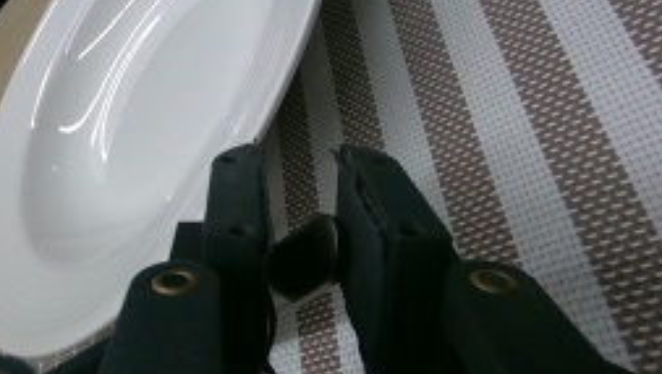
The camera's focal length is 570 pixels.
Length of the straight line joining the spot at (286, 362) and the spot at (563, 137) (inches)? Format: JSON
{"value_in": 3.2}
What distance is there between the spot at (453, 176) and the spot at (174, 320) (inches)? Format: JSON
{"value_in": 3.4}
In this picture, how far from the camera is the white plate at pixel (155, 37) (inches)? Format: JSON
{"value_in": 9.7}
